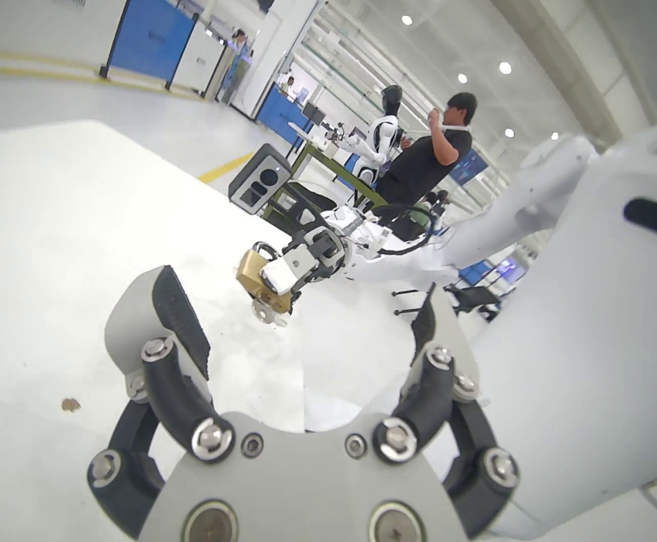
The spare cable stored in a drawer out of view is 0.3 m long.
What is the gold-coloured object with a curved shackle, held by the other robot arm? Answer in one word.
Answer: Padlock
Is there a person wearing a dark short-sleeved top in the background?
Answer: Yes, there is.
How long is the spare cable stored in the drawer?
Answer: 0.3 m
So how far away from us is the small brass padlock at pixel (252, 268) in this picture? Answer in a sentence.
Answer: It's 17 centimetres away.
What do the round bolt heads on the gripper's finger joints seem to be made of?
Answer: Metal
